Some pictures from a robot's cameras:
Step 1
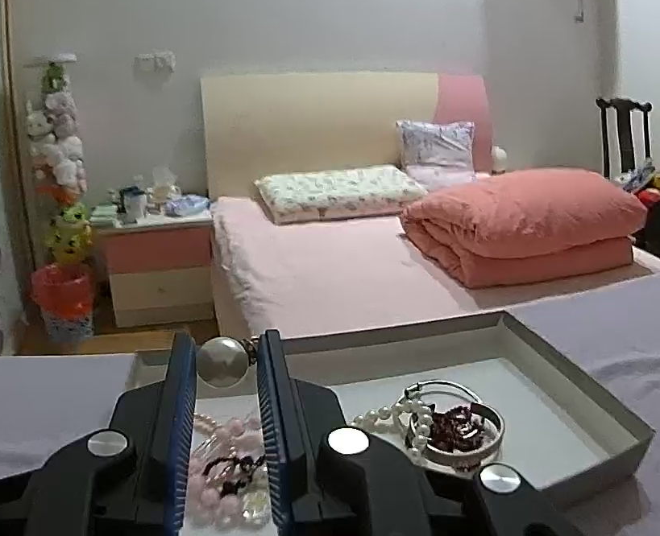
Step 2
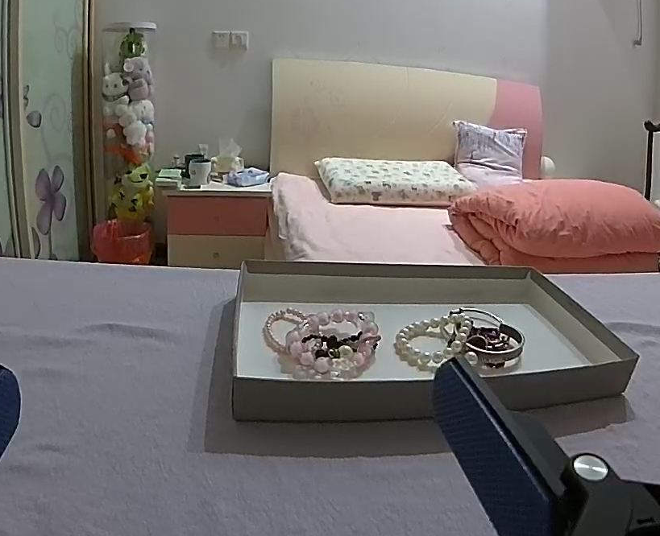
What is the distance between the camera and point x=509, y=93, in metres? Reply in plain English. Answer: Maybe 2.38 metres.
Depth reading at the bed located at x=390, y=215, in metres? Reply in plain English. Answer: I'd say 1.87 metres.
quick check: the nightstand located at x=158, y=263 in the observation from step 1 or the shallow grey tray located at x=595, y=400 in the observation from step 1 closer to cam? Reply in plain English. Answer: I'd say the shallow grey tray.
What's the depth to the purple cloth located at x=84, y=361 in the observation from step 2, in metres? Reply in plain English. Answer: Around 0.34 metres.
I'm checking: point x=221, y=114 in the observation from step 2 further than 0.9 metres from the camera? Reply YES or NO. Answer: YES
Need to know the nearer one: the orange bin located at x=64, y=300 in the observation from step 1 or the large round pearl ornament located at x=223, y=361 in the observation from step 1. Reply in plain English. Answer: The closer one is the large round pearl ornament.
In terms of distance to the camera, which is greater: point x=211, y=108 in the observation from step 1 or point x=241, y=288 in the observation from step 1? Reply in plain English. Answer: It would be point x=211, y=108 in the observation from step 1.
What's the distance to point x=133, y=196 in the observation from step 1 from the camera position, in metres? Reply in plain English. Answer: I'd estimate 1.93 metres.
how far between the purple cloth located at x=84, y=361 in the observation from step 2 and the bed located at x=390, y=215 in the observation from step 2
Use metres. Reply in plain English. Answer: 1.60 metres
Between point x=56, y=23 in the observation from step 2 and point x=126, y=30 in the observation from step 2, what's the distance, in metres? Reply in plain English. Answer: approx 0.41 metres
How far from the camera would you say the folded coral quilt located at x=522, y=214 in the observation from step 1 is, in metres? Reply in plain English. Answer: The depth is 1.28 metres.
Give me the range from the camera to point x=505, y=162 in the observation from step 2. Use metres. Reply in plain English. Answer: Point x=505, y=162 in the observation from step 2 sits about 2.35 metres away.
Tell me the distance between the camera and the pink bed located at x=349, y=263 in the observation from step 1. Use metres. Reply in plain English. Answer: 1.49 metres.
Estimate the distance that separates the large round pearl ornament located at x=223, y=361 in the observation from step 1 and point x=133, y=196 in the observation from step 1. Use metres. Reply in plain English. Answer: Roughly 2.00 metres.
